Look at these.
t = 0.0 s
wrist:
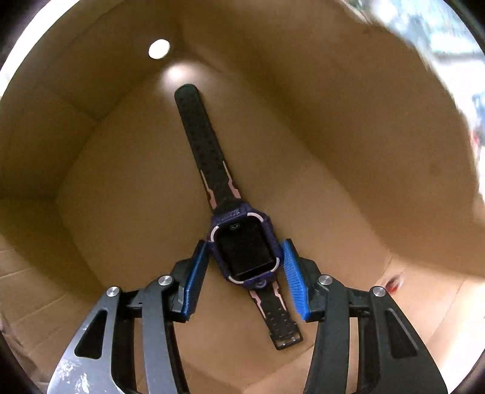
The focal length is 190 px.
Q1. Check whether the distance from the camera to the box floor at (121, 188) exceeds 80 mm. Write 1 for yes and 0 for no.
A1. 1

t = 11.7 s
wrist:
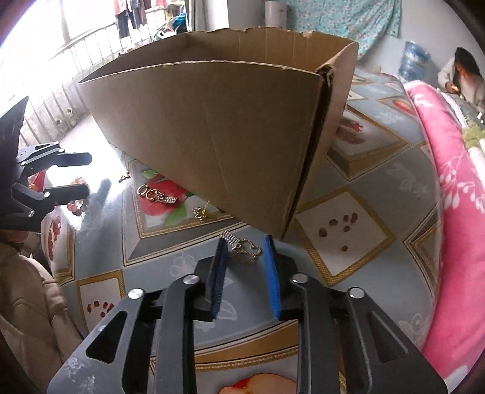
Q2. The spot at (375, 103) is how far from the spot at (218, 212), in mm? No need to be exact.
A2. The spot at (218, 212) and the spot at (375, 103) sit about 312 mm from each other.

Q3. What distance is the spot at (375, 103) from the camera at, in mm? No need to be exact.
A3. The spot at (375, 103) lies at roughly 232 mm from the camera.

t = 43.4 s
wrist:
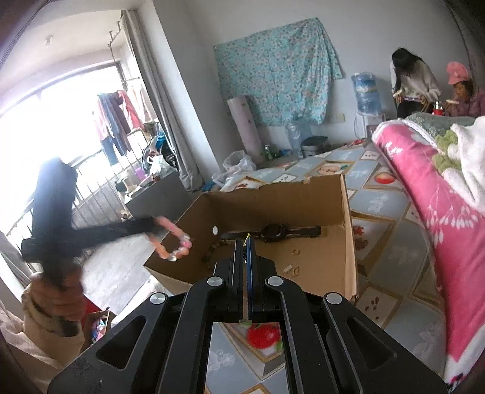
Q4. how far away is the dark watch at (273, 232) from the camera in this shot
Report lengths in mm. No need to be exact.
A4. The distance from the camera to the dark watch at (273, 232) is 369 mm.

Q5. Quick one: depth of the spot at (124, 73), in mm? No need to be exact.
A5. The depth of the spot at (124, 73) is 1892 mm.

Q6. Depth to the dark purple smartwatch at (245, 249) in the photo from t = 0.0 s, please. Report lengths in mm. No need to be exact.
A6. The dark purple smartwatch at (245, 249) in the photo from t = 0.0 s is at a depth of 109 mm.

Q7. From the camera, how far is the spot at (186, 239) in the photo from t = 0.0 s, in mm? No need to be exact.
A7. The spot at (186, 239) in the photo from t = 0.0 s has a depth from the camera of 125 mm.

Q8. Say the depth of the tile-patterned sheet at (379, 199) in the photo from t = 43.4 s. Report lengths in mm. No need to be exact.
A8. The distance from the camera to the tile-patterned sheet at (379, 199) in the photo from t = 43.4 s is 326 mm.

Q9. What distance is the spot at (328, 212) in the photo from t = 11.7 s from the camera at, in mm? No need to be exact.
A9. In camera coordinates, the spot at (328, 212) in the photo from t = 11.7 s has a depth of 127 mm.

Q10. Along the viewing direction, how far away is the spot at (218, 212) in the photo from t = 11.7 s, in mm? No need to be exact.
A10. The depth at the spot at (218, 212) in the photo from t = 11.7 s is 134 mm.

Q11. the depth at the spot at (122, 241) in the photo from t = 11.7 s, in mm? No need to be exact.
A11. The spot at (122, 241) in the photo from t = 11.7 s is at a depth of 122 mm.

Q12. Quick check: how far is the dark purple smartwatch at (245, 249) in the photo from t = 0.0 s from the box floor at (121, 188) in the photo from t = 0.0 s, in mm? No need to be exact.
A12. A straight line from the dark purple smartwatch at (245, 249) in the photo from t = 0.0 s to the box floor at (121, 188) in the photo from t = 0.0 s would be 105 mm long.

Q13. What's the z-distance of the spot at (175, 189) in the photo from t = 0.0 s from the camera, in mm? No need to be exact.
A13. Looking through the camera, the spot at (175, 189) in the photo from t = 0.0 s is about 125 mm away.

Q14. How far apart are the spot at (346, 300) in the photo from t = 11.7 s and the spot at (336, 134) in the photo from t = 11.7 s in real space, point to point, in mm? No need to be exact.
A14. A straight line from the spot at (346, 300) in the photo from t = 11.7 s to the spot at (336, 134) in the photo from t = 11.7 s would be 172 mm long.

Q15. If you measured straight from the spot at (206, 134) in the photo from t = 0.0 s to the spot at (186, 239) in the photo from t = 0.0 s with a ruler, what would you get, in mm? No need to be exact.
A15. The distance of the spot at (206, 134) in the photo from t = 0.0 s from the spot at (186, 239) in the photo from t = 0.0 s is about 75 mm.

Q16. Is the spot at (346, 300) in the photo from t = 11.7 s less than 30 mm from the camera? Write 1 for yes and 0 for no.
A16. 0

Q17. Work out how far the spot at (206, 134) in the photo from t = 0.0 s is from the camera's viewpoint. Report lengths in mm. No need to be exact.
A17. The depth at the spot at (206, 134) in the photo from t = 0.0 s is 121 mm.

